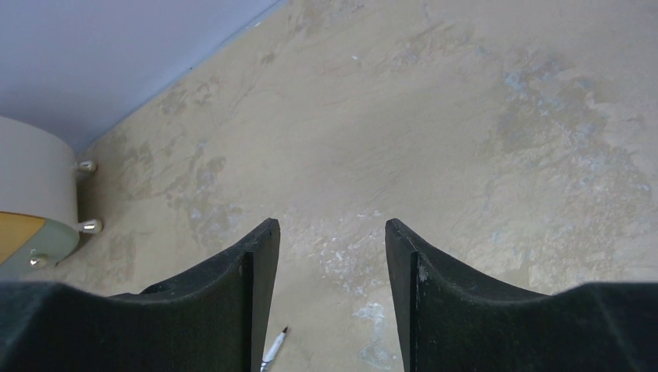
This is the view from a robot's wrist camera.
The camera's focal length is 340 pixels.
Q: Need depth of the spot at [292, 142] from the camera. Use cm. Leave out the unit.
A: 40.6
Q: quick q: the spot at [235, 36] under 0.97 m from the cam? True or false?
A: true
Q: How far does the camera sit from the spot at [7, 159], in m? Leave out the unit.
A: 0.472
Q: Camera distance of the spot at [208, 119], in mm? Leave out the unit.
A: 492
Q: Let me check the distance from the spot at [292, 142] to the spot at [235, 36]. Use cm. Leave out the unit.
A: 22.6
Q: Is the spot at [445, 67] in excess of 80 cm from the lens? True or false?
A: false
